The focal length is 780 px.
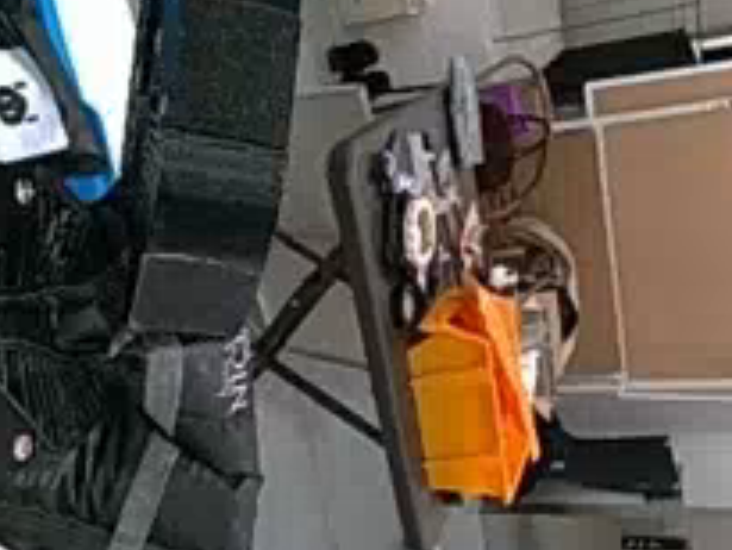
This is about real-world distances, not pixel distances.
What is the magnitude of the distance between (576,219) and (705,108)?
2.149 ft

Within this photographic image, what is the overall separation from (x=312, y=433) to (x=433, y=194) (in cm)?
138.8

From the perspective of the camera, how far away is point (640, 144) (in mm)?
3197

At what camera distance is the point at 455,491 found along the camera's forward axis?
4.496 ft

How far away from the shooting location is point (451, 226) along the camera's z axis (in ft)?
5.132

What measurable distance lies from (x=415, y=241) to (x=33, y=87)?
0.885 m

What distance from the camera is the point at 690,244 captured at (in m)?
3.251

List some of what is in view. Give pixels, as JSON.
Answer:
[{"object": "black packet", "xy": [130, 501]}]

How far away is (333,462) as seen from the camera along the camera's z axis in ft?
9.038

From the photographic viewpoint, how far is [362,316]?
3.997ft

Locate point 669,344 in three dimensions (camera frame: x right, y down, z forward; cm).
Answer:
(133.5, 30.9, 340.7)

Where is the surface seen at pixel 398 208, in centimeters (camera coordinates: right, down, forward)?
(5.4, -11.2, 133.2)

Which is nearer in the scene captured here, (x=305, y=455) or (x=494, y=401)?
(x=494, y=401)

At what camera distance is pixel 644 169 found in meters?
3.220

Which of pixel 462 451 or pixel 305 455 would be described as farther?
pixel 305 455

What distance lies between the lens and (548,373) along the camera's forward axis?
1.714m

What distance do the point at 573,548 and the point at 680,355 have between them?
1770 millimetres
